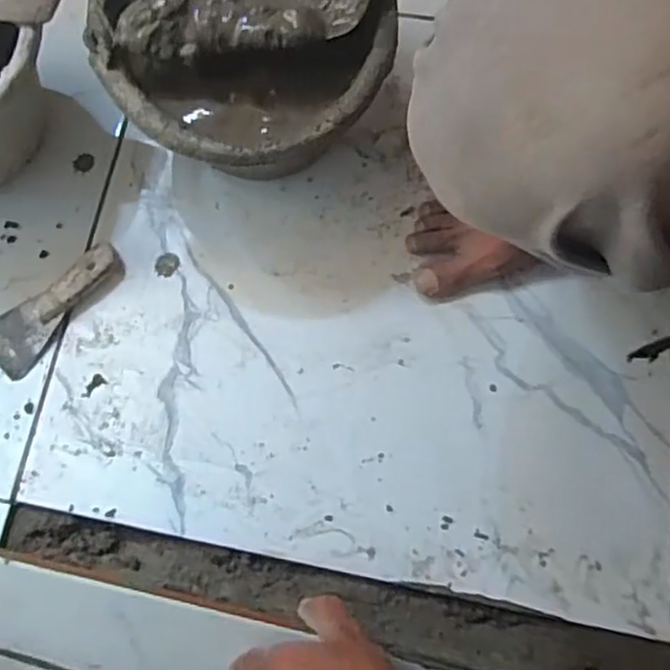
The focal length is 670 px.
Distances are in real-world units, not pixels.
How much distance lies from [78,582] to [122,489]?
0.269 feet

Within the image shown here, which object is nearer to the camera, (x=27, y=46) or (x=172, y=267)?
(x=27, y=46)

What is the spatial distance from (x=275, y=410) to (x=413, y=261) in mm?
169

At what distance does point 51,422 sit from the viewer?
55.7cm

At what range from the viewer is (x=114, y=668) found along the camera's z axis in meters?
0.528

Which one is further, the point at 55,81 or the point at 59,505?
the point at 55,81

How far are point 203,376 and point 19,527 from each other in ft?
0.604

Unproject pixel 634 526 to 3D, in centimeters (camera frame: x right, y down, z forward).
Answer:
(22.2, 13.7, 55.5)

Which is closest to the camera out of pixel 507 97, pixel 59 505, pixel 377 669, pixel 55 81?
pixel 507 97

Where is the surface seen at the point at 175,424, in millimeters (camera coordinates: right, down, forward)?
(-132, 69, 557)

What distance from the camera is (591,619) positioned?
54.0cm

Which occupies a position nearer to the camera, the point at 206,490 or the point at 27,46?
the point at 27,46

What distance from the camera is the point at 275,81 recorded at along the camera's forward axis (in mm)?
483

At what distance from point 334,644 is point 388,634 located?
140 mm

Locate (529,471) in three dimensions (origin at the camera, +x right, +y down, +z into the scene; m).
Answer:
(0.149, 0.100, 0.562)

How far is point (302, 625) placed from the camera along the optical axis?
0.477m

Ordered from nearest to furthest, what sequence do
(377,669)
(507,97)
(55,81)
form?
(507,97) → (377,669) → (55,81)

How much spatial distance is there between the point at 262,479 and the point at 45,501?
17.4 centimetres

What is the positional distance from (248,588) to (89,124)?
42.9 centimetres

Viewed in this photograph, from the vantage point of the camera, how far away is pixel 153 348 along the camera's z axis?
1.865 feet

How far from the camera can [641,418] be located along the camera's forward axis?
22.27 inches

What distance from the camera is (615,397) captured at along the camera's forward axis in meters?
0.569

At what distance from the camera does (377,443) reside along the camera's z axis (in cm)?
56.0
